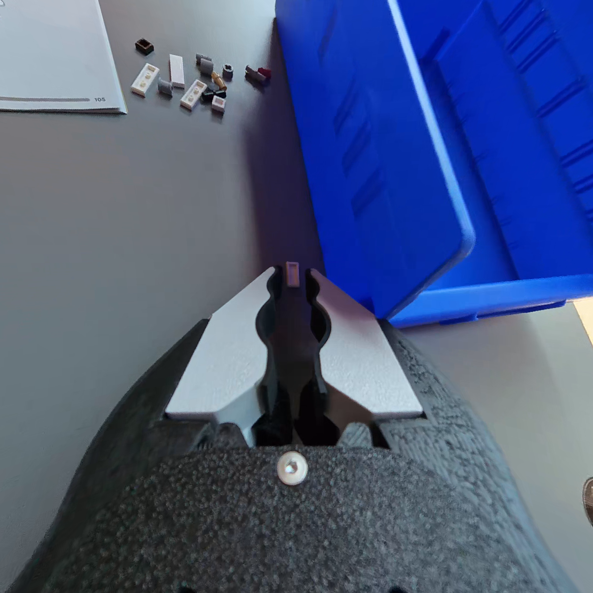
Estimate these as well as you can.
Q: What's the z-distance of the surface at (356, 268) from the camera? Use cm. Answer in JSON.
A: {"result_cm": 11.9}
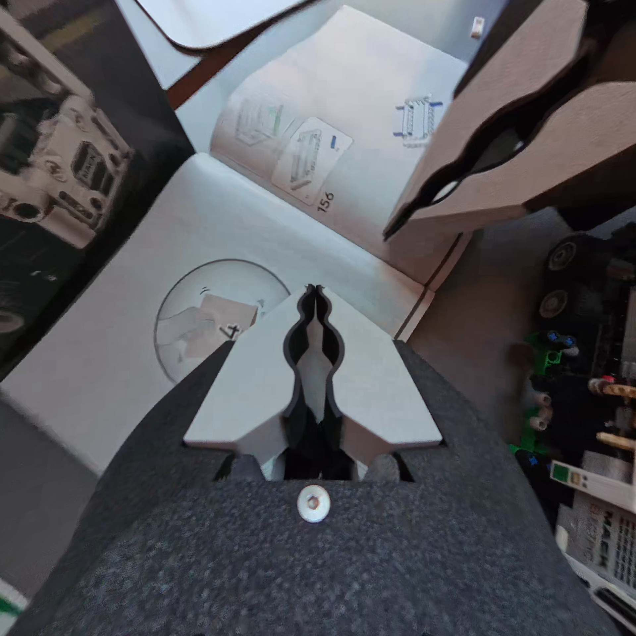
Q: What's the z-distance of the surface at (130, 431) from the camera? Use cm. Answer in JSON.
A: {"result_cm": 14.8}
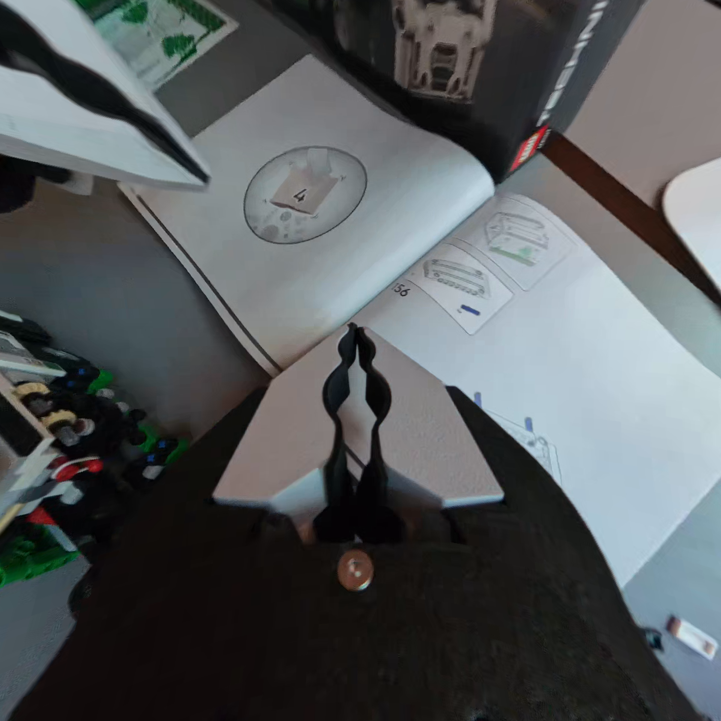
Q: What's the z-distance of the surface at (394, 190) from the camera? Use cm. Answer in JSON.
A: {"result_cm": 18.4}
